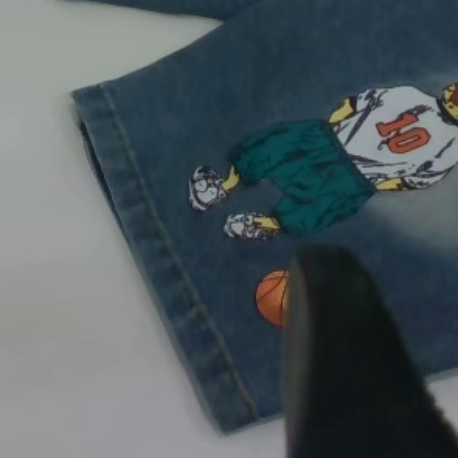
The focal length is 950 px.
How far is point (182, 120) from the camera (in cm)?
51.6
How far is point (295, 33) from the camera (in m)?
0.543
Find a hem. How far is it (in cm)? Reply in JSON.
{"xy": [199, 340], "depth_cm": 44.3}
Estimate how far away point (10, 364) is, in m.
0.439
